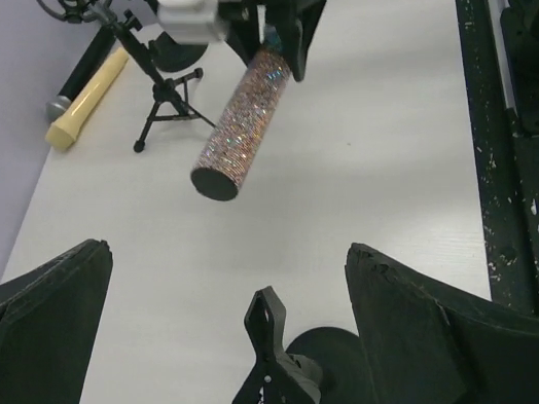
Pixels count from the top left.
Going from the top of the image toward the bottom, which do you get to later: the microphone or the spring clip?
the spring clip

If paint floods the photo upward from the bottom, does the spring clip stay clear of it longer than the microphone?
no

